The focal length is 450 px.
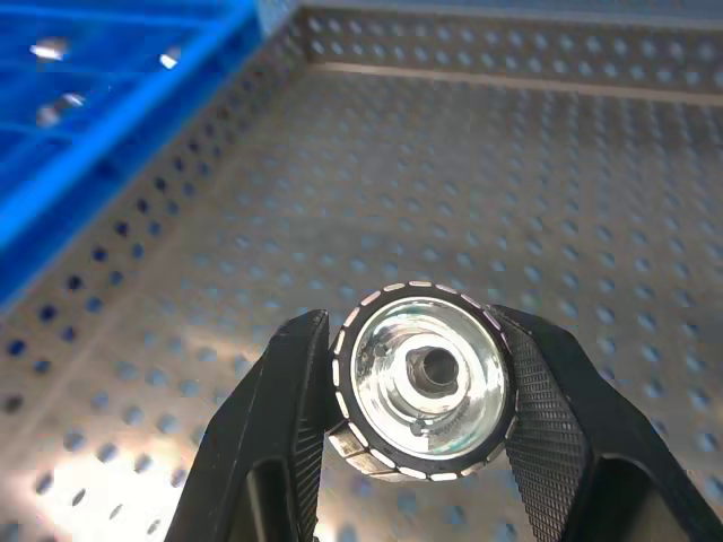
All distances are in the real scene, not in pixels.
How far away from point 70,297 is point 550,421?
8.72 inches

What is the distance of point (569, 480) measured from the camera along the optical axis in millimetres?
64

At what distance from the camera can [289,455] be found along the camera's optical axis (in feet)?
0.200

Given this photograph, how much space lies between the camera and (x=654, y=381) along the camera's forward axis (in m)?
0.183

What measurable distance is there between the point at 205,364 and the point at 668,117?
12.37 inches

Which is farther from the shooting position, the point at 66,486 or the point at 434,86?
the point at 434,86

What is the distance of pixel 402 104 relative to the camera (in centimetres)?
31.4

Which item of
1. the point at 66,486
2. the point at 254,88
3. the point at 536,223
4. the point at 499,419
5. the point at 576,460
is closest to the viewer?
the point at 576,460

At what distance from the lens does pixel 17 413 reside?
0.641 ft

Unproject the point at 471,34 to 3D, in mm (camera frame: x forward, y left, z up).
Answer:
(312, -81, 166)

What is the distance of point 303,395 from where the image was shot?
70 mm

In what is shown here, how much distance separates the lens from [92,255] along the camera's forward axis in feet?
0.725

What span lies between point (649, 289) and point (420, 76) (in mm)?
217

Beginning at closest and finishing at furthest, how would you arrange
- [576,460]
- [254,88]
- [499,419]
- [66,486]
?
1. [576,460]
2. [499,419]
3. [66,486]
4. [254,88]

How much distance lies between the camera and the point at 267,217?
0.258 meters

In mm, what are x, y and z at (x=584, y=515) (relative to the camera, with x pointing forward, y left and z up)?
(63, -32, -35)

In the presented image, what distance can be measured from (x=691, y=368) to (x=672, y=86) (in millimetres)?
209

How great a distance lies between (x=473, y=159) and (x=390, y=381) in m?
0.219

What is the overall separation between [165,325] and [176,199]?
3.14 inches

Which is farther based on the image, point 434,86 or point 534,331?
point 434,86

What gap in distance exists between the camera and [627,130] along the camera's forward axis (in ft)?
0.920

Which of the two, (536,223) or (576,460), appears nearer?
(576,460)

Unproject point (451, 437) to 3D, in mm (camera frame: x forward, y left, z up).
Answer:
(82, -18, -31)
